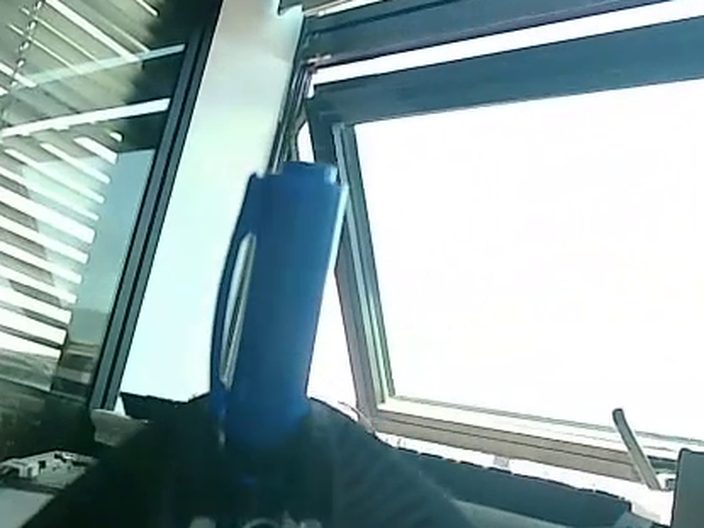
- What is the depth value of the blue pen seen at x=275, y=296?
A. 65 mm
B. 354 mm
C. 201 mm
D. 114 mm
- D.
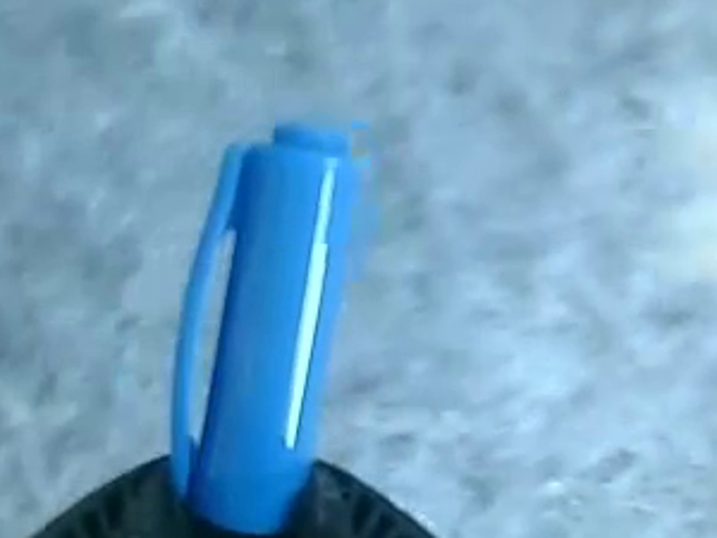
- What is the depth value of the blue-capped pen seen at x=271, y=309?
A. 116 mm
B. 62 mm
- A.
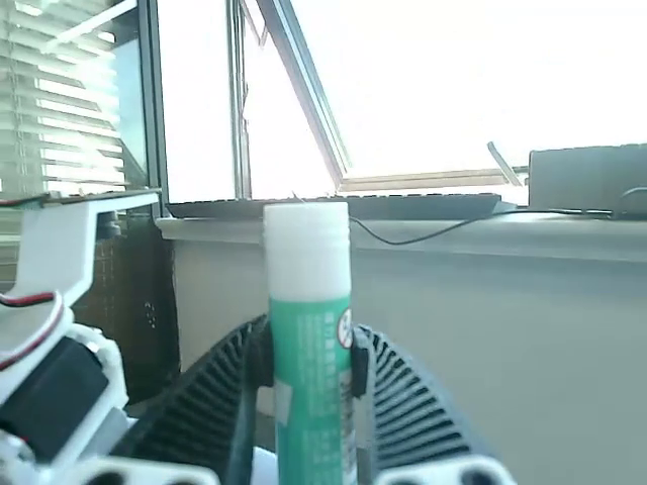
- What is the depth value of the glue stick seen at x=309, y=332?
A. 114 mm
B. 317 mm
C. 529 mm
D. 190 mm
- A.
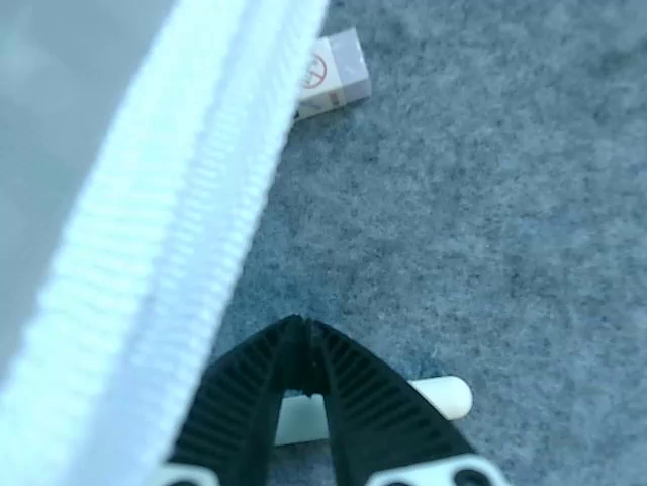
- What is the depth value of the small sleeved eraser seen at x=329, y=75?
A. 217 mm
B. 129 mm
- B.
